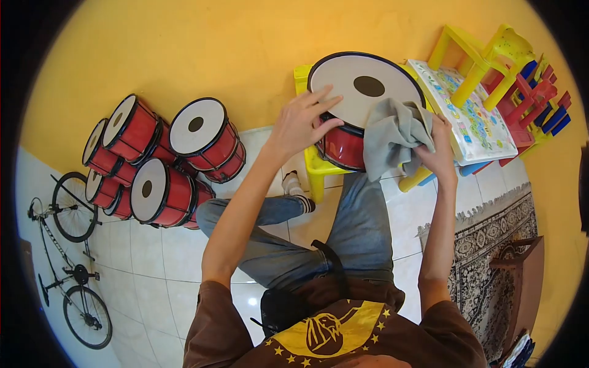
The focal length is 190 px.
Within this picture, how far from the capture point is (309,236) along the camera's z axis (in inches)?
35.24

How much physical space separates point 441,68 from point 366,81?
1.965 ft

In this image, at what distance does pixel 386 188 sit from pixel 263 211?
0.598 metres

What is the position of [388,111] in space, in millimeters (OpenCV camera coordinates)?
(152, -141, 298)

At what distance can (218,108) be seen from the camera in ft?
2.036

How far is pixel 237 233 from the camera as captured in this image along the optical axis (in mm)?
294

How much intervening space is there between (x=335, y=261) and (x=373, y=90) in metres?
0.407

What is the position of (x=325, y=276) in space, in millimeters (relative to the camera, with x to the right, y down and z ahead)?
(49, 205, 409)

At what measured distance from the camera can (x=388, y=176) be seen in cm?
85.9

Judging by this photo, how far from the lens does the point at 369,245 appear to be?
18.64 inches

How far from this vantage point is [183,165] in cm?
80.0

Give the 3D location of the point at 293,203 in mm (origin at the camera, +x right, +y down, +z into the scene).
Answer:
(-47, 57, 730)

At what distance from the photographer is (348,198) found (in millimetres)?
610

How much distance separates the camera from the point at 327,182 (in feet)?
2.804

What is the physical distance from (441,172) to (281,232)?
2.290 ft

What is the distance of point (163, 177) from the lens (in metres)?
0.530
